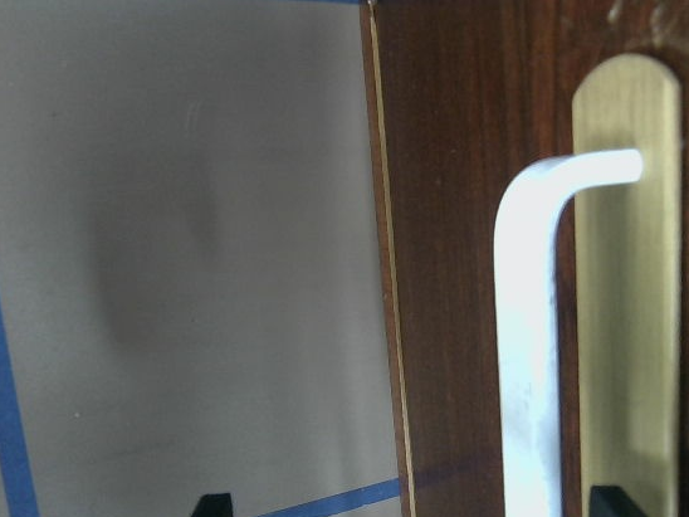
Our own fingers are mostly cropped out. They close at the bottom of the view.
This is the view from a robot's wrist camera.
Tell me the distance from the viewpoint to the white handle. (Unit: centimetres) Leave out the unit.
12.4
Is the white handle sitting left or right of the fingertips?
right
For the gripper to line up with the white handle, what vertical move in the gripper frame is needed (centimetres)?
up 8.1
